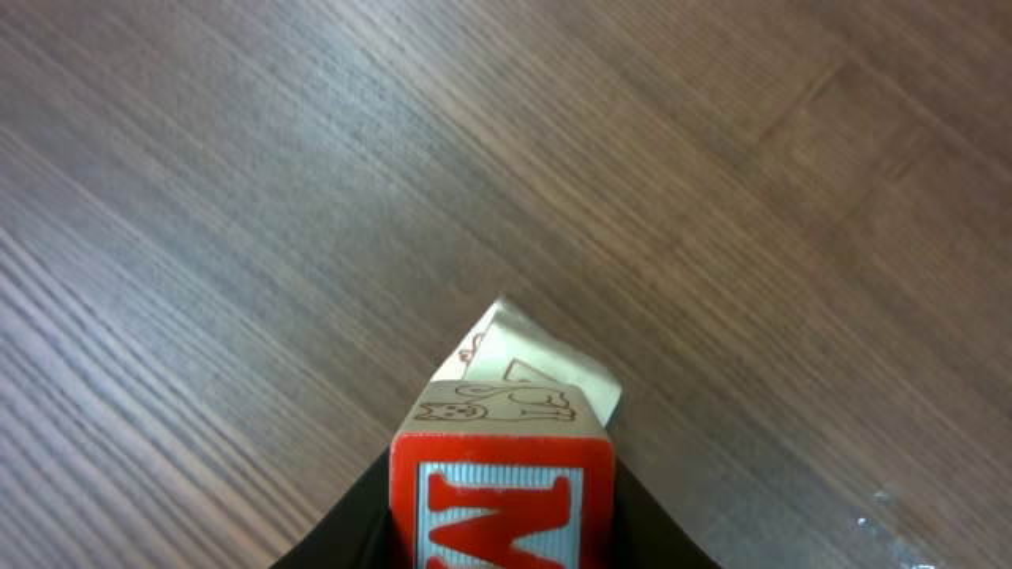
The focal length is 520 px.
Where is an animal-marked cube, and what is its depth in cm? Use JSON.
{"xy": [500, 451], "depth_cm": 7.2}
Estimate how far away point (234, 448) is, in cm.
16.8
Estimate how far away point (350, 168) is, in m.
0.165
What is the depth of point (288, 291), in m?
0.167
